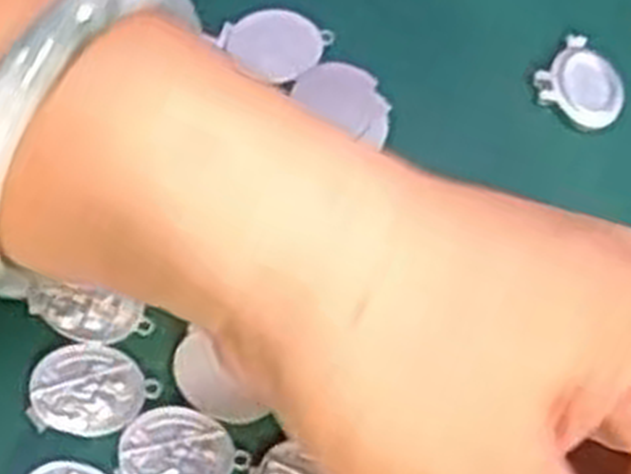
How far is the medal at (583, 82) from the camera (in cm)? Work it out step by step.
Opposite edges: (551, 60), (618, 119)
True size ≈ 2.4 cm
Size in pixels = √((618 − 551)² + (119 − 60)²) = 89 px
Focal length ≈ 1250 px
Depth = focal length × true size / size in pixels = 1250 × 2.4 / 89 = 33.7 cm
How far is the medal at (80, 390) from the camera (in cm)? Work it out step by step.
Opposite edges: (27, 392), (149, 392)
True size ≈ 2.7 cm
Size in pixels = 149 − 27 = 122 px
Depth = focal length × true size / size in pixels = 1250 × 2.7 / 122 = 27.7 cm
